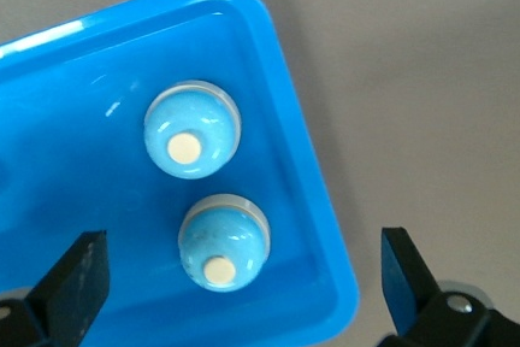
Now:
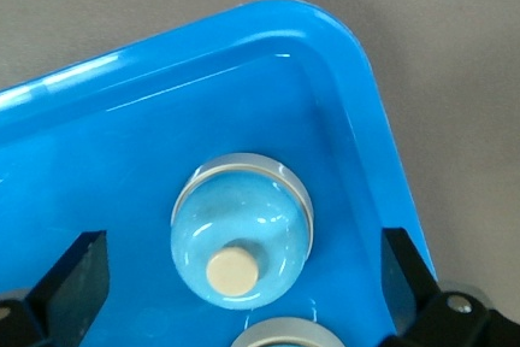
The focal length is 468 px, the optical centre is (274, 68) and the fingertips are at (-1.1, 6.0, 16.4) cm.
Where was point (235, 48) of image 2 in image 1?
[186, 8]
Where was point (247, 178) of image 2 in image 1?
[196, 94]
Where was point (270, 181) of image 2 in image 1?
[211, 98]
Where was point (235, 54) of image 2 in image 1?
[185, 12]
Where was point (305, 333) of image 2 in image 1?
[237, 202]
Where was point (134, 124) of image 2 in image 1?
[117, 61]
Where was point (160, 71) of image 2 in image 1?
[135, 23]
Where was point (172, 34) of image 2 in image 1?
out of view
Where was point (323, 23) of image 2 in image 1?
out of view
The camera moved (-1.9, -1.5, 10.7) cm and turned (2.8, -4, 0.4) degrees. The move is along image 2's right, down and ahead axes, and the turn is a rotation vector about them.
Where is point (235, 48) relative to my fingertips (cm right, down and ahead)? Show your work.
Same point in image 1: (186, 8)
Lens distortion: small
With the camera's turn undone = (186, 8) rotated by (-2.8, 4, -0.4) degrees = (219, 32)
Parallax in x = 219 - 235 = -16 px
Pixels from centre = 219 - 274 = -55 px
Depth = (focal length * move right - pixels from centre * move ahead) / parallax = (468 * (-1.9) - (-55) * 10.7) / (-16) = (-889.2 - (-588.5)) / (-16) = -300.7 / (-16) = 18.8 cm
Right of the camera = (x - centre x) * depth / focal length = (235 - 274) * 18.8 / 468 = -1.6 cm
Down from the camera = (y - centre y) * depth / focal length = (48 - 68) * 18.8 / 468 = -0.8 cm
From the fingertips = (right, down, depth) - fingertips = (-1.6, -0.8, 18.8) - (-1.1, 6.0, 16.4) = (-0.5, -6.8, 2.4) cm
Between the fingers? no
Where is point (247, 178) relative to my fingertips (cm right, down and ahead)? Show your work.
Same point in image 1: (196, 94)
Lens distortion: small
With the camera's turn undone = (196, 94) rotated by (-2.8, 4, -0.4) degrees = (229, 117)
Parallax in y = 117 - 178 = -61 px
Pixels from centre = 117 - 68 = 49 px
Depth = (focal length * move down - pixels from centre * move ahead) / parallax = (468 * (-1.5) - 49 * 10.7) / (-61) = (-702 - 524.3) / (-61) = -1226.3 / (-61) = 20.1 cm
Right of the camera = (x - centre x) * depth / focal length = (247 - 274) * 20.1 / 468 = -1.2 cm
Down from the camera = (y - centre y) * depth / focal length = (178 - 68) * 20.1 / 468 = 4.7 cm
From the fingertips = (right, down, depth) - fingertips = (-1.2, 4.7, 20.1) - (-1.1, 6.0, 16.4) = (-0.1, -1.3, 3.7) cm
Between the fingers? no
